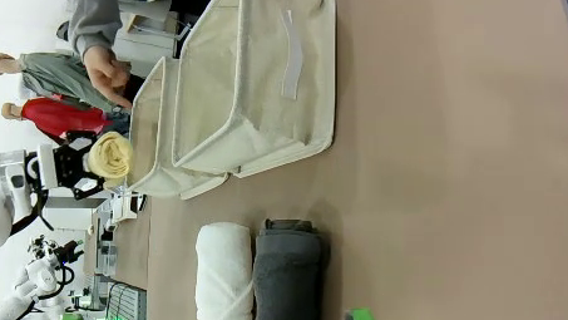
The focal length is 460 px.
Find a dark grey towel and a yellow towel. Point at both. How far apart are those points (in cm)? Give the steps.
Dark grey towel: pixel (291, 251), depth ≈ 48.5 cm
Yellow towel: pixel (110, 157), depth ≈ 82.4 cm
Gap in the image plane ≈ 31.4 cm
Depth gap = 82.4 − 48.5 = 33.9 cm
Straight-line distance = √(gap in the image plane² + depth gap²) = √(31.4² + 33.9²) = 46.2 cm
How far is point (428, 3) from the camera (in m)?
0.389
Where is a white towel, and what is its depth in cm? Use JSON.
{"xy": [225, 286], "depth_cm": 64.0}
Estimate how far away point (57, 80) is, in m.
2.606
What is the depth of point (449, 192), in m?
0.357
